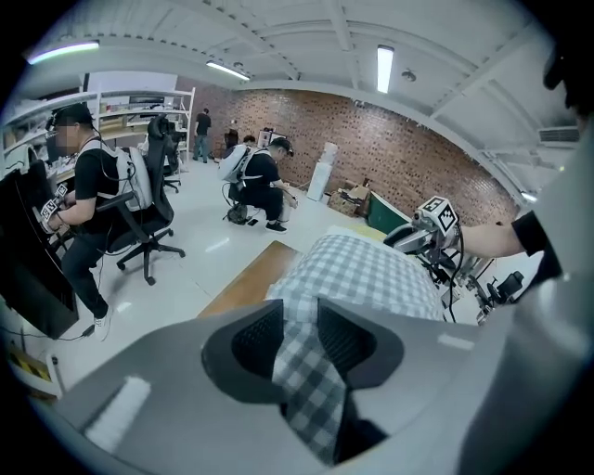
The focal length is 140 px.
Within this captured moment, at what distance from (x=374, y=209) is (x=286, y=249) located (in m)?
2.568

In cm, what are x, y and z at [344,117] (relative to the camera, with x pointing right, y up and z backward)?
(96.2, 250.4, -250.6)

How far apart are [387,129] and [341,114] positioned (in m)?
1.045

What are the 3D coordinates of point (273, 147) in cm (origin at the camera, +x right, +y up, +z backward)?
(-28.8, 90.6, -135.8)

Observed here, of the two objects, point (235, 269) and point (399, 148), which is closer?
point (235, 269)

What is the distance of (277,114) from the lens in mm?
2902

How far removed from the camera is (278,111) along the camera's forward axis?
285.9cm

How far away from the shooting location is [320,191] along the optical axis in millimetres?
2946

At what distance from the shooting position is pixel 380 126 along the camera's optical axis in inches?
92.13

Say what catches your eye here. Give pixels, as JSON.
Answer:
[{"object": "checked pillowcase", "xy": [305, 371]}]

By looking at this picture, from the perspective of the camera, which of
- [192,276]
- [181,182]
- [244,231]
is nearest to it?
[192,276]

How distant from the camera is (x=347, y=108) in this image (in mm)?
2403

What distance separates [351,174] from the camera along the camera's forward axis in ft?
9.667

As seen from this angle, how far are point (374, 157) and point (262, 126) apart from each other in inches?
112.96

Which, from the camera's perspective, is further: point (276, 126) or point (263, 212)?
point (276, 126)

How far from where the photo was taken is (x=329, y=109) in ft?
8.329

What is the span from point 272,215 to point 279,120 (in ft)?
9.580

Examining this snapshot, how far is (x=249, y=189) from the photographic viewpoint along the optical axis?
4.513ft
